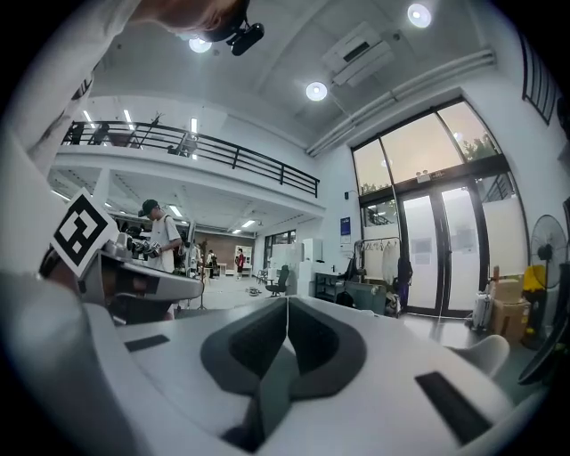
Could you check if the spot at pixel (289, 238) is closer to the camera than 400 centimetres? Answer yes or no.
No.
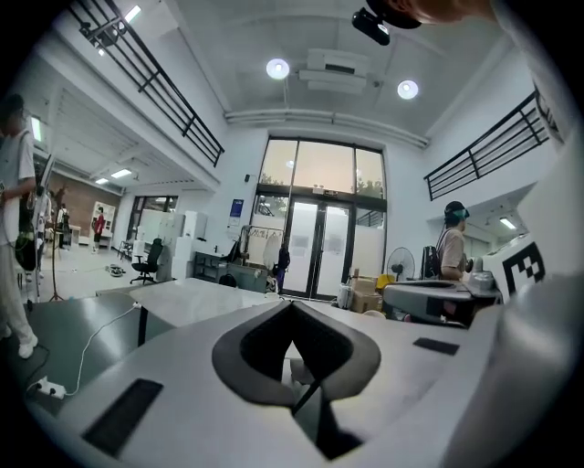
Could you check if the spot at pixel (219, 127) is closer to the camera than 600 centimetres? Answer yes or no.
Yes.
